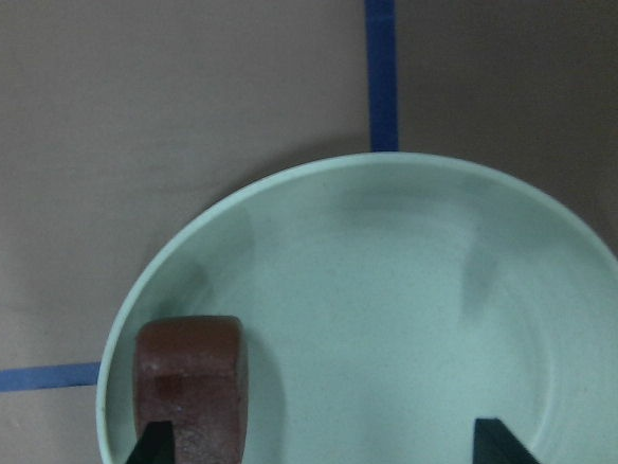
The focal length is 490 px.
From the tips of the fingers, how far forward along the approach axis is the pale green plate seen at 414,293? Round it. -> about 3 centimetres
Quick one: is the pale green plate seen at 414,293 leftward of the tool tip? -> no
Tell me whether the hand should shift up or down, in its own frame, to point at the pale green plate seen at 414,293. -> up
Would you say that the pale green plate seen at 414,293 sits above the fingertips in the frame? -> yes
